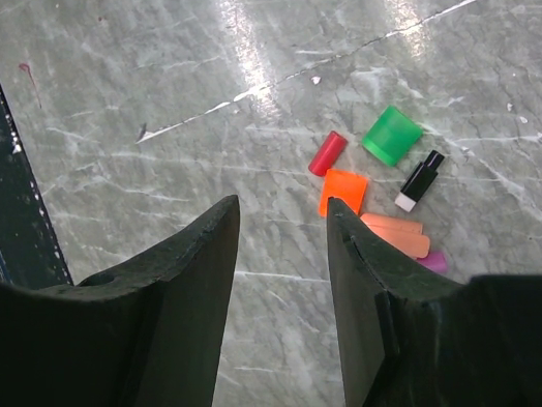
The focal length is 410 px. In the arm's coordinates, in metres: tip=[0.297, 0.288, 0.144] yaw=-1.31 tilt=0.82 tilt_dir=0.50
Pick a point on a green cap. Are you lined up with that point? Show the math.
Green cap: at (394, 133)
Going straight down, the gripper lands at: (334, 169)
Offset right in the picture ≈ 0.038 m
Offset up in the picture ≈ 0.025 m
Picture right, in the arm's axes = (cos(yaw), sin(yaw)) = (cos(-1.31), sin(-1.31)) = (0.258, -0.966)
Picture up, in the arm's axes = (-sin(yaw), cos(yaw)) = (0.966, 0.258)
Move = offset right × picture right + offset up × picture up = 0.038 × (0.258, -0.966) + 0.025 × (0.966, 0.258) = (0.034, -0.030) m
New position = tip + move = (0.297, 0.288) + (0.034, -0.030) = (0.331, 0.258) m
Length of the move = √(0.034² + (-0.030)²) = 0.045 m
Lined up (within 0.02 m)? 0.045 ≥ 0.02, so no
